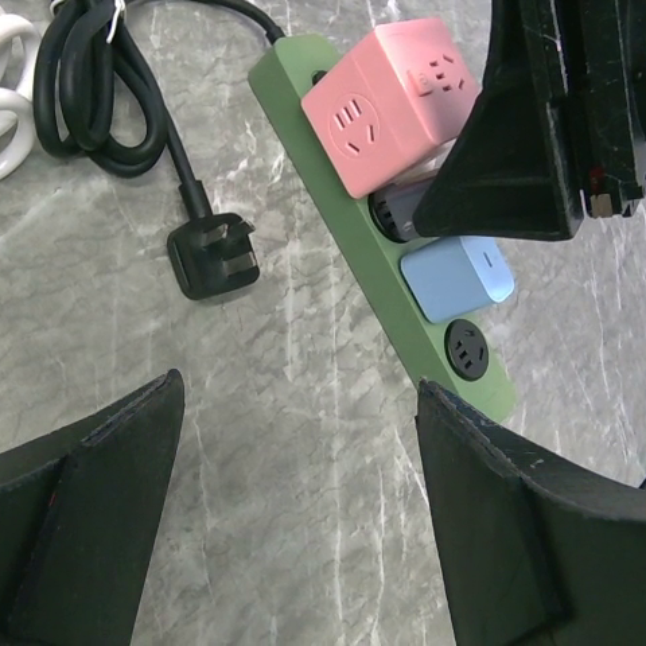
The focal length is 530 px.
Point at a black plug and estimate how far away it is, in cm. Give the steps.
Location: (211, 255)
Endpoints: (172, 265), (251, 246)
Size in pixels = √((251 − 172)² + (265 − 246)²) = 81 px
Actual size ≈ 3.7 cm
Distance from the camera = focal length × actual size ÷ size in pixels = 530 × 3.7 ÷ 81 = 24.2 cm
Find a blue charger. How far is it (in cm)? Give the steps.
Location: (458, 276)
Endpoints: (412, 290), (503, 259)
Size in pixels = √((503 − 412)² + (290 − 259)²) = 96 px
Actual size ≈ 4.9 cm
Distance from the camera = focal length × actual size ÷ size in pixels = 530 × 4.9 ÷ 96 = 27.1 cm
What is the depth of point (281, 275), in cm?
27.8
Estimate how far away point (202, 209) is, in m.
0.238
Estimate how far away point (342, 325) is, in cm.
29.4
